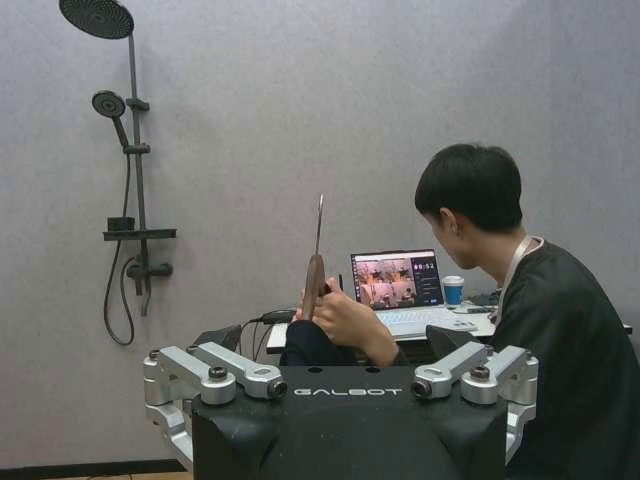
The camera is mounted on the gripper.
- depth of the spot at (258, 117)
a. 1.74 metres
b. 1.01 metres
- a
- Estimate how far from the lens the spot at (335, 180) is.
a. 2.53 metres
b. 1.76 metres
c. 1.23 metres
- b
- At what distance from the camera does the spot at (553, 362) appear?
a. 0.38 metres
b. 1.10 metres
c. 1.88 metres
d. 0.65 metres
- d
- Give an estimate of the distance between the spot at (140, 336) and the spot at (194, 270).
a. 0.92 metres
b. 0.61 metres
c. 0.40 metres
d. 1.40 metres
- c
